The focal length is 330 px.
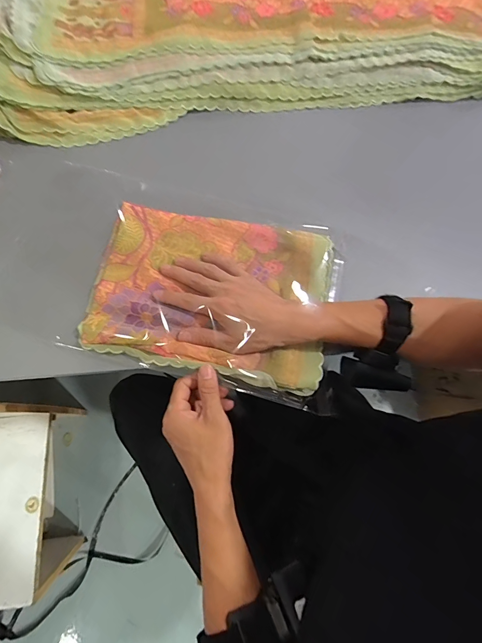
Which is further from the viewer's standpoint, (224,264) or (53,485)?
(53,485)

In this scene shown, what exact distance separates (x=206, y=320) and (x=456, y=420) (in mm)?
297

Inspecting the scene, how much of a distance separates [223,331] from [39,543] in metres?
0.619

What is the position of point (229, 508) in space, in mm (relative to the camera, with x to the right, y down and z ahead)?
(-17, 180, 343)

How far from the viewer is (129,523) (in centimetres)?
96.0

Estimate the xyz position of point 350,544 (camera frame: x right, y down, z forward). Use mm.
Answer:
(112, 241, 416)

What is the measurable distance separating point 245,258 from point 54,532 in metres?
0.932

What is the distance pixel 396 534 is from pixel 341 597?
0.086 metres

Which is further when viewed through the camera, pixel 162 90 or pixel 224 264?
pixel 162 90

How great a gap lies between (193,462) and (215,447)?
2.9 centimetres

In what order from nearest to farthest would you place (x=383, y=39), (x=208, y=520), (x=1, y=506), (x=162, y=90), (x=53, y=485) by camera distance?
1. (x=208, y=520)
2. (x=162, y=90)
3. (x=383, y=39)
4. (x=1, y=506)
5. (x=53, y=485)

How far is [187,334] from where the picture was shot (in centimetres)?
40.4

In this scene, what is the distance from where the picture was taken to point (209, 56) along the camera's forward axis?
0.489 metres

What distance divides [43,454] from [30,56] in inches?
29.25

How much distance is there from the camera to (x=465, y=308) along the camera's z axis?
38.4 centimetres

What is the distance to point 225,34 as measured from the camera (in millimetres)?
505

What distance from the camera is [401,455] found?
0.440 meters

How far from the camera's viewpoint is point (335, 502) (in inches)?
17.65

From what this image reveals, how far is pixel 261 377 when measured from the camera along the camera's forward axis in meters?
0.402

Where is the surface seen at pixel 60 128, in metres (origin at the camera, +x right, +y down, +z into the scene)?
(-0.285, -0.304, 0.444)

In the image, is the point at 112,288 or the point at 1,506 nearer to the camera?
the point at 112,288

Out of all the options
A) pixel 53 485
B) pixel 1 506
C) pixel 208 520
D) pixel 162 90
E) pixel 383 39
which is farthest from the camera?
pixel 53 485

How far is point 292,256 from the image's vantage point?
46.1 cm
